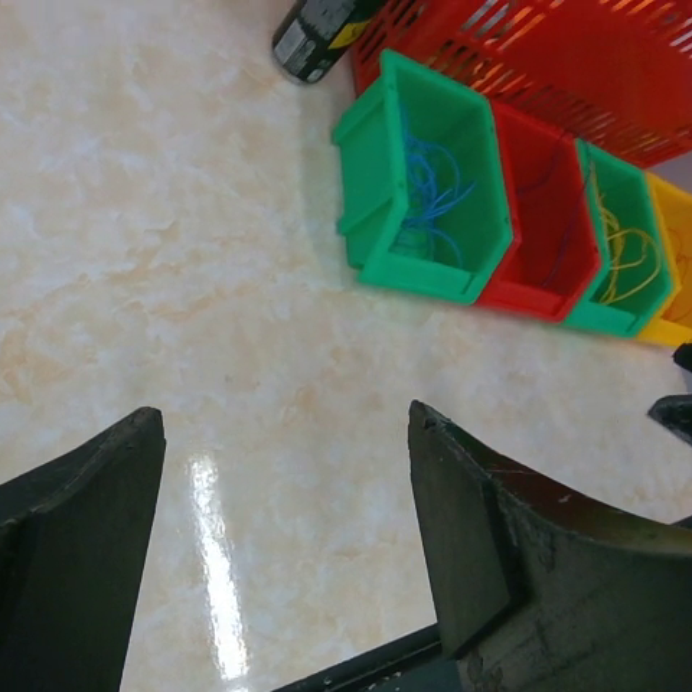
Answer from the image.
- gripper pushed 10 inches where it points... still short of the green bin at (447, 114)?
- Yes
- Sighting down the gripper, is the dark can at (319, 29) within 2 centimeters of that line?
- No
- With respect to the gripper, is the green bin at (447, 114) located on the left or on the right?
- Right
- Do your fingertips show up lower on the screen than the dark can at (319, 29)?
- Yes
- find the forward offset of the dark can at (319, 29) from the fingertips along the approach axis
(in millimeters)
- 394 millimeters
